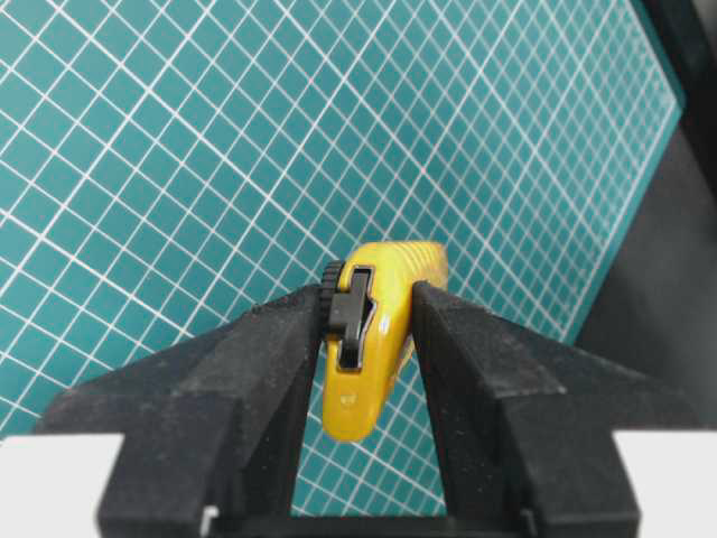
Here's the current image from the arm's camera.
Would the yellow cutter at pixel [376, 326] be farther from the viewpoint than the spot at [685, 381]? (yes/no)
No

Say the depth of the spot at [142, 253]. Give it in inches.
The depth of the spot at [142, 253] is 8.1 in.

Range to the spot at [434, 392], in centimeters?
The spot at [434, 392] has a depth from the camera of 13.2 cm.

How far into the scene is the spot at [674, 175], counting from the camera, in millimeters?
From where the picture was taken, the spot at [674, 175] is about 401 mm away.

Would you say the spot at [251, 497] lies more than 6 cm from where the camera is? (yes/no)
Yes

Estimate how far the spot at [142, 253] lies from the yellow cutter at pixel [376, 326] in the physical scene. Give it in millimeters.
The Euclidean distance from the yellow cutter at pixel [376, 326] to the spot at [142, 253] measures 97 mm.

